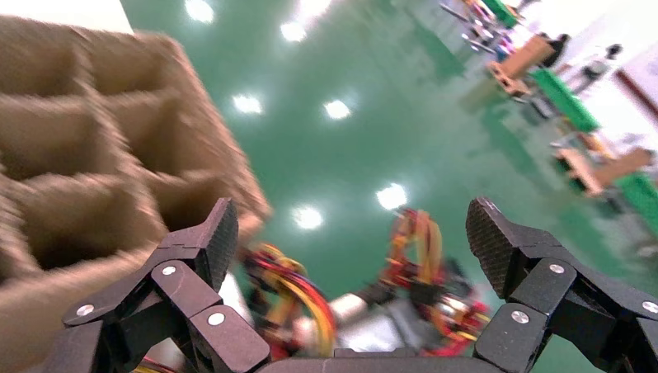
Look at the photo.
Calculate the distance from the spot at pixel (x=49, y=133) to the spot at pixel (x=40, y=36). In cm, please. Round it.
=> About 10 cm apart.
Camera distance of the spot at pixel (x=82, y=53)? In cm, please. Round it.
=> I'd say 38 cm.
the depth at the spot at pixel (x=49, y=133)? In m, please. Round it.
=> The depth is 0.36 m.
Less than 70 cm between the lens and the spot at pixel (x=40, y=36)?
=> Yes.
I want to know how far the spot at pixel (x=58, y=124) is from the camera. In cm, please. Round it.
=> Looks like 35 cm.
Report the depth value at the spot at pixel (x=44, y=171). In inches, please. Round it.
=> Its depth is about 15 in.
